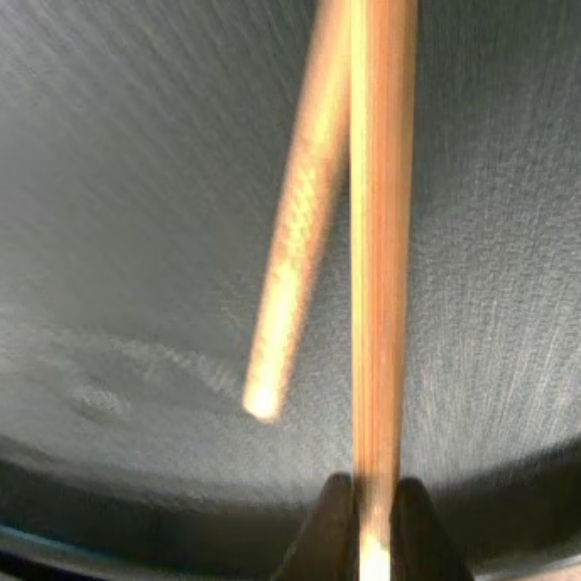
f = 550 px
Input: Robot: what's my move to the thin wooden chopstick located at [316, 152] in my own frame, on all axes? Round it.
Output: left by 1 centimeter, then up by 5 centimeters, then forward by 4 centimeters
